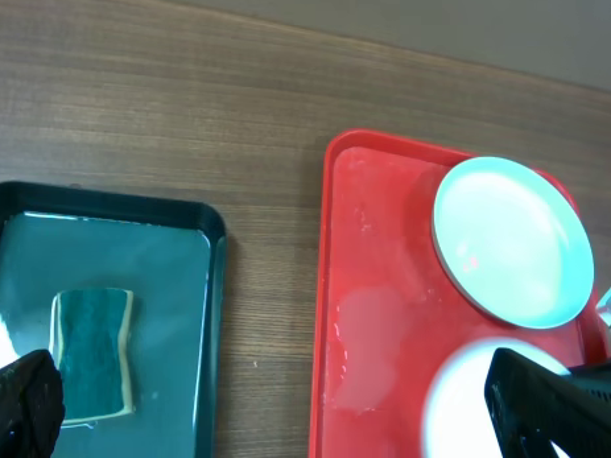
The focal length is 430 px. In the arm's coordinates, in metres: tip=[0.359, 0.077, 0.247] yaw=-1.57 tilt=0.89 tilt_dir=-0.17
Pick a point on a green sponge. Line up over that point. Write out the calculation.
Green sponge: pixel (90, 312)
Where the gripper would land: (202, 398)
Offset right in the picture ≈ -0.086 m
Offset up in the picture ≈ 0.055 m
Picture right, in the arm's axes = (cos(yaw), sin(yaw)) = (cos(-1.57), sin(-1.57)) = (0.001, -1.000)
Picture up, in the arm's axes = (-sin(yaw), cos(yaw)) = (1.000, 0.001)
Move = offset right × picture right + offset up × picture up = -0.086 × (0.001, -1.000) + 0.055 × (1.000, 0.001) = (0.055, 0.086) m
Target = tip + move = (0.359, 0.077) + (0.055, 0.086) = (0.414, 0.163) m
Distance to move = √(0.055² + 0.086²) = 0.102 m
Already lined up (within 0.02 m)? 0.102 ≥ 0.02, so no
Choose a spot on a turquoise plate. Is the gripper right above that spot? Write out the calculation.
Turquoise plate: pixel (512, 242)
Where the gripper would land: (202, 398)
Offset right in the picture ≈ 0.311 m
Offset up in the picture ≈ 0.157 m
Picture right, in the arm's axes = (cos(yaw), sin(yaw)) = (cos(-1.57), sin(-1.57)) = (0.001, -1.000)
Picture up, in the arm's axes = (-sin(yaw), cos(yaw)) = (1.000, 0.001)
Move = offset right × picture right + offset up × picture up = 0.311 × (0.001, -1.000) + 0.157 × (1.000, 0.001) = (0.157, -0.311) m
Target = tip + move = (0.359, 0.077) + (0.157, -0.311) = (0.516, -0.234) m
Distance to move = √(0.157² + (-0.311)²) = 0.348 m
Lined up (within 0.02 m)? 0.348 ≥ 0.02, so no
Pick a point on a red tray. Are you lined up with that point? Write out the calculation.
Red tray: pixel (397, 320)
Where the gripper would land: (202, 398)
Offset right in the picture ≈ 0.170 m
Offset up in the picture ≈ 0.069 m
Picture right, in the arm's axes = (cos(yaw), sin(yaw)) = (cos(-1.57), sin(-1.57)) = (0.001, -1.000)
Picture up, in the arm's axes = (-sin(yaw), cos(yaw)) = (1.000, 0.001)
Move = offset right × picture right + offset up × picture up = 0.170 × (0.001, -1.000) + 0.069 × (1.000, 0.001) = (0.069, -0.170) m
Target = tip + move = (0.359, 0.077) + (0.069, -0.170) = (0.428, -0.093) m
Distance to move = √(0.069² + (-0.170)²) = 0.183 m
Lined up (within 0.02 m)? 0.183 ≥ 0.02, so no
